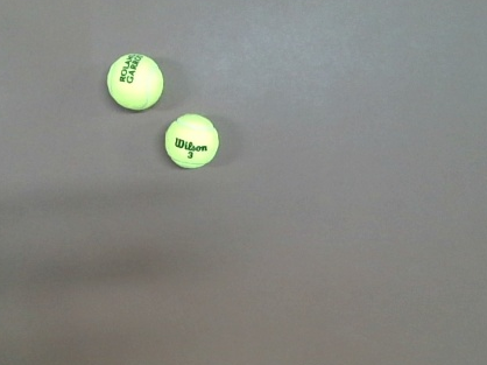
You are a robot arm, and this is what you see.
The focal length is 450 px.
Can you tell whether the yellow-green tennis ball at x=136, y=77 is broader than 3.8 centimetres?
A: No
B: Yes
B
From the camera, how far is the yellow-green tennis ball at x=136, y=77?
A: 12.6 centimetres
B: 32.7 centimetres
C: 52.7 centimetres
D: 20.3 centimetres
C
